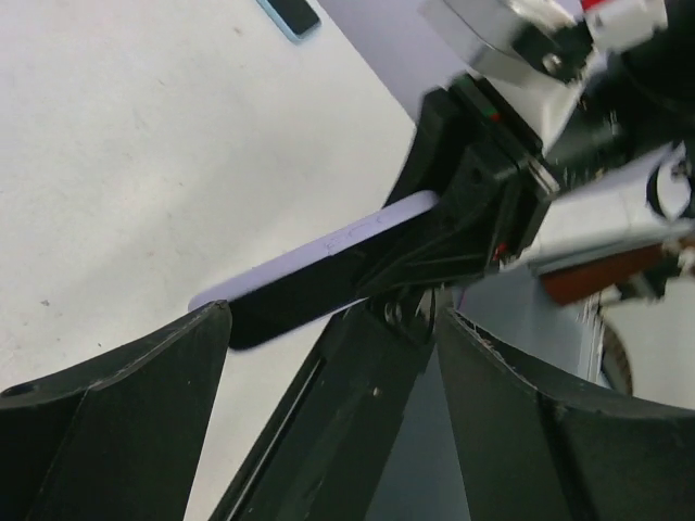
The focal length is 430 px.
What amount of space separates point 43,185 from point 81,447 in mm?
373

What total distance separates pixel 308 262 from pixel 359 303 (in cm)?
32.8

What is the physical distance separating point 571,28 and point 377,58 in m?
0.63

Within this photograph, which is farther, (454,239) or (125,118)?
(125,118)

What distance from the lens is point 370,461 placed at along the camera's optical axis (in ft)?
1.60

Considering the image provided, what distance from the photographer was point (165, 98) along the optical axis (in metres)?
0.45

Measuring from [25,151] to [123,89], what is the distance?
0.12m

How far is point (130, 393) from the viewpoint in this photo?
0.276 feet

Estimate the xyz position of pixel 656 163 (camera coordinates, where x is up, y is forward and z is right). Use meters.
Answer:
(0.105, 0.434, 0.320)

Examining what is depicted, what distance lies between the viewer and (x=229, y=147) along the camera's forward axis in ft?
1.59

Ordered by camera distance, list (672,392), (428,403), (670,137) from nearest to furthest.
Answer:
(670,137)
(428,403)
(672,392)

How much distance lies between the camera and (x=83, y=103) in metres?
0.40

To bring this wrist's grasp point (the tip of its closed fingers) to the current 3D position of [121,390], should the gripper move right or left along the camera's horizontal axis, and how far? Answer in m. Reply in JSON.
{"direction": "left", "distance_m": 0.038}

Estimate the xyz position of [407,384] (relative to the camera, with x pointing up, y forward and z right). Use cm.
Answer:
(-15.5, 55.5, 8.1)

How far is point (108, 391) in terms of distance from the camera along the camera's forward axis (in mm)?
77

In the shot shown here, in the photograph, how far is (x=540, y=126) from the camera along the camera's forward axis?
0.18 m

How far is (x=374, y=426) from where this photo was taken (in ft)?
1.65

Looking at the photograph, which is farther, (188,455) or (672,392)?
(672,392)

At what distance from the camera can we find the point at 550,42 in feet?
0.46

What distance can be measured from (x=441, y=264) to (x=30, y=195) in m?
0.34

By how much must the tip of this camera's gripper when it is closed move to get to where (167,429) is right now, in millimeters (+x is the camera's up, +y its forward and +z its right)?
(-22, -48, -38)

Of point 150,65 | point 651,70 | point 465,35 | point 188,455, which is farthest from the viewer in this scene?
point 150,65

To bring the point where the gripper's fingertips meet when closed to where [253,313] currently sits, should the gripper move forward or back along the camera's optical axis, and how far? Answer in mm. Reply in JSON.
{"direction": "forward", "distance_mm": 72}

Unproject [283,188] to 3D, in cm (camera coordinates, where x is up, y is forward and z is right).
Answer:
(9.3, 51.6, -7.4)

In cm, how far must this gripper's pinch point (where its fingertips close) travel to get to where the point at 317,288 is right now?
8.5

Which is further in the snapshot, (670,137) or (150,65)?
(150,65)

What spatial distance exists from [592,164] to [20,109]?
1.442 feet
